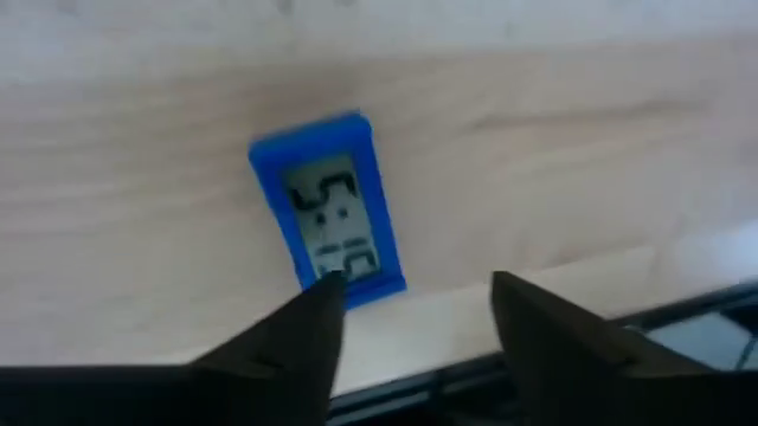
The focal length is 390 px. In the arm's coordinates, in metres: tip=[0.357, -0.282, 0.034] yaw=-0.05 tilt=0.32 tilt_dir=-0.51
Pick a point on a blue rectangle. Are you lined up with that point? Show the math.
Blue rectangle: pixel (326, 207)
Where the gripper would land: (398, 252)
Gap right in the image ≈ -0.022 m
Gap up in the image ≈ 0.019 m
Image right, in the arm's axes = (cos(yaw), sin(yaw)) = (cos(-0.05), sin(-0.05)) = (0.999, -0.050)
Image up, in the arm's axes = (-sin(yaw), cos(yaw)) = (0.050, 0.999)
Move = gap right × image right + gap up × image up = -0.022 × (0.999, -0.050) + 0.019 × (0.050, 0.999) = (-0.021, 0.020) m
New position = tip + move = (0.357, -0.282) + (-0.021, 0.020) = (0.336, -0.262) m
Distance to move = √((-0.021)² + 0.020²) = 0.029 m
Lined up (within 0.02 m)? 0.029 ≥ 0.02, so no
